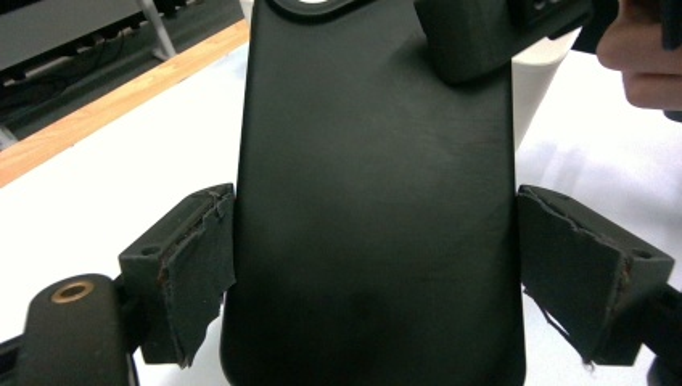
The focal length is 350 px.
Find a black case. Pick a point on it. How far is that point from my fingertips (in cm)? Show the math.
Where the fingertips would meet: pixel (370, 216), depth ≈ 11.4 cm
Black case: pixel (375, 293), depth ≈ 8.7 cm
Forward = object depth - fingertip depth = 8.7 - 11.4 = -2.7 cm
Right of the fingertips ≈ -0.1 cm
Down from the fingertips ≈ 1.8 cm
Straight-line distance = √(forward² + right² + down²) = √((-2.7)² + (-0.1)² + 1.8²) = 3.2 cm
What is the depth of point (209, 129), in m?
0.34
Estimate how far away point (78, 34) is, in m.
1.38
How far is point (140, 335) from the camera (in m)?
0.06
